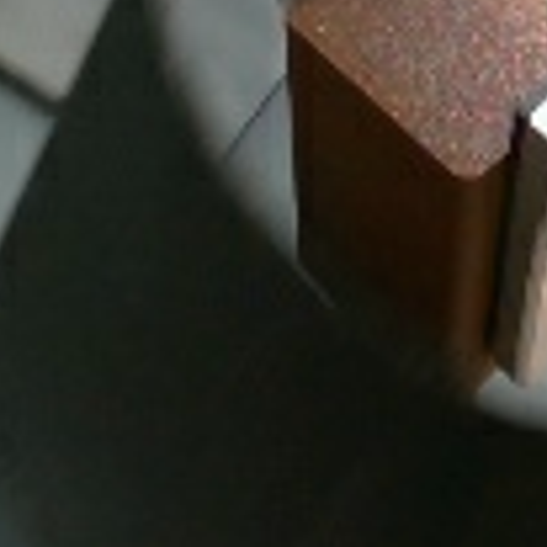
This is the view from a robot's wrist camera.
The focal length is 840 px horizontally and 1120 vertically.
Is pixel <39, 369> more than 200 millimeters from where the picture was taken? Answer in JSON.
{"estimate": false}
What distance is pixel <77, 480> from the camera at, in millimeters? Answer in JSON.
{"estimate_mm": 141}
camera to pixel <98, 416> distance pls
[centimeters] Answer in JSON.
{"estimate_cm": 14.1}
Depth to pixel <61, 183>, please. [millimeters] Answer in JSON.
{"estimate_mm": 160}
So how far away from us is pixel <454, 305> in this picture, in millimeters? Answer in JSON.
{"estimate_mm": 116}
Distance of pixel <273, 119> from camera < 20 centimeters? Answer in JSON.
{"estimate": false}
